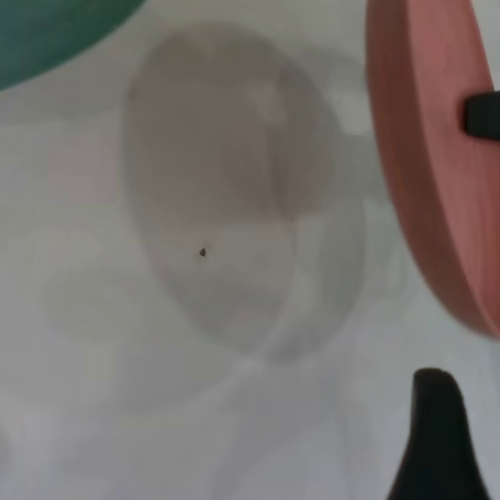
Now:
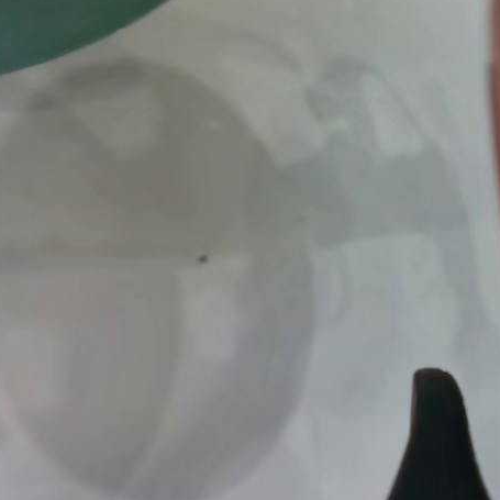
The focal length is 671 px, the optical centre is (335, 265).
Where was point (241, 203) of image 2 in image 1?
[235, 205]
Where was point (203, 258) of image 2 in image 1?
[200, 256]
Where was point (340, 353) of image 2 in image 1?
[339, 342]
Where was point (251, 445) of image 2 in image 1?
[252, 428]
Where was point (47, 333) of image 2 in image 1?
[56, 326]
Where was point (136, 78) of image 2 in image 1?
[131, 95]
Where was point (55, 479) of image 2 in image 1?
[67, 456]
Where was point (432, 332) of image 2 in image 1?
[435, 322]
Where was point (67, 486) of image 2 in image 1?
[78, 462]
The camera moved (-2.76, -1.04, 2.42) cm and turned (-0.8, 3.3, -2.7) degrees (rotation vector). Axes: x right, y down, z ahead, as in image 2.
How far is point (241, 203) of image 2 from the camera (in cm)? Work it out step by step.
In image 1: (235, 205)
Lens distortion: small
Without the rotation = (235, 205) rotated by (0.8, -3.3, 2.7) degrees = (198, 189)
Parallax in x = 198 - 241 = -43 px
Pixels from centre = 198 - 335 = -137 px
Depth = (focal length * move right - pixels from centre * move ahead) / parallax = (671 * (-2.76) - (-137) * 2.42) / (-43) = (-1851.96 - (-331.54)) / (-43) = -1520.42 / (-43) = 35.4 cm
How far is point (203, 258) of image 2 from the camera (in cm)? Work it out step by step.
In image 1: (200, 256)
Lens distortion: small
Without the rotation = (200, 256) rotated by (0.8, -3.3, 2.7) degrees = (160, 239)
Parallax in x = 160 - 203 = -43 px
Pixels from centre = 160 - 335 = -175 px
Depth = (focal length * move right - pixels from centre * move ahead) / parallax = (671 * (-2.76) - (-175) * 2.42) / (-43) = (-1851.96 - (-423.5)) / (-43) = -1428.46 / (-43) = 33.2 cm
